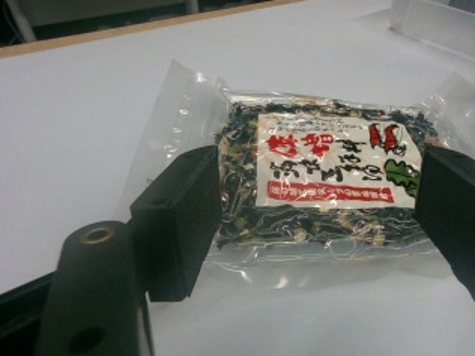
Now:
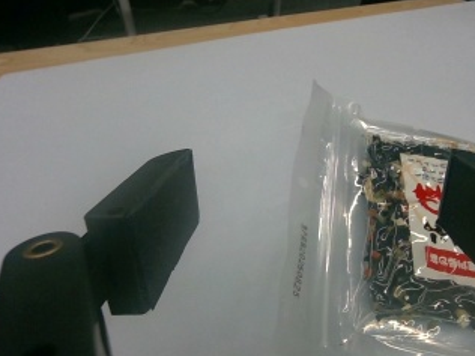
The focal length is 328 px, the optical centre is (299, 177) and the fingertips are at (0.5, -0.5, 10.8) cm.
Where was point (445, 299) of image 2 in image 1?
[282, 221]
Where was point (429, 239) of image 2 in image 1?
[272, 176]
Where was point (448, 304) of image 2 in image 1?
[285, 224]
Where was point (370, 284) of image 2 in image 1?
[219, 220]
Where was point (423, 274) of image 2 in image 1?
[263, 204]
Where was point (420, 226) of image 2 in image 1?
[266, 167]
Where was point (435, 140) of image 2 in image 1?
[293, 100]
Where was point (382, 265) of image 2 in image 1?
[227, 203]
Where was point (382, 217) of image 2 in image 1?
[233, 165]
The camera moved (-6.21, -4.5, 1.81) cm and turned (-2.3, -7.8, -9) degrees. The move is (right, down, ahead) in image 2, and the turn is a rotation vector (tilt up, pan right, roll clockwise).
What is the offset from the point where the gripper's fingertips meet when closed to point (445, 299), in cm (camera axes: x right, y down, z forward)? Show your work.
Same point in image 1: (282, 221)
Lens distortion: small
With the camera's turn undone = (282, 221) rotated by (2.3, 7.8, 9) degrees = (321, 208)
Shift in x = 321 - 445 = -124 px
Pixels from centre = 321 - 299 = 22 px
Depth = (focal length × move right - pixels from centre × move ahead) / shift = (328 × (-6.21) - 22 × 1.81) / (-124) = (-2036.88 - 39.82) / (-124) = -2076.7 / (-124) = 16.7 cm
Right of the camera = (x - centre x) × depth / focal length = (445 - 299) × 16.7 / 328 = 7.4 cm
Down from the camera = (y - centre y) × depth / focal length = (299 - 177) × 16.7 / 328 = 6.2 cm
Offset = (right, down, depth) - fingertips = (7.4, 6.2, 16.7) - (0.5, -0.5, 10.8) = (6.9, 6.7, 5.9) cm
Is that point where the fingertips would close? no
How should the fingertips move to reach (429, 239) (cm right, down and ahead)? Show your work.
Same point in image 1: (272, 176)
Lens distortion: small
With the camera's turn undone = (272, 176) rotated by (2.3, 7.8, 9) degrees = (318, 162)
Shift in x = 318 - 429 = -111 px
Pixels from centre = 318 - 299 = 19 px
Depth = (focal length × move right - pixels from centre × move ahead) / shift = (328 × (-6.21) - 19 × 1.81) / (-111) = (-2036.88 - 34.39) / (-111) = -2071.27 / (-111) = 18.7 cm
Right of the camera = (x - centre x) × depth / focal length = (429 - 299) × 18.7 / 328 = 7.4 cm
Down from the camera = (y - centre y) × depth / focal length = (239 - 177) × 18.7 / 328 = 3.5 cm
Offset = (right, down, depth) - fingertips = (7.4, 3.5, 18.7) - (0.5, -0.5, 10.8) = (6.9, 4.0, 7.9) cm
Is that point where the fingertips would close? no
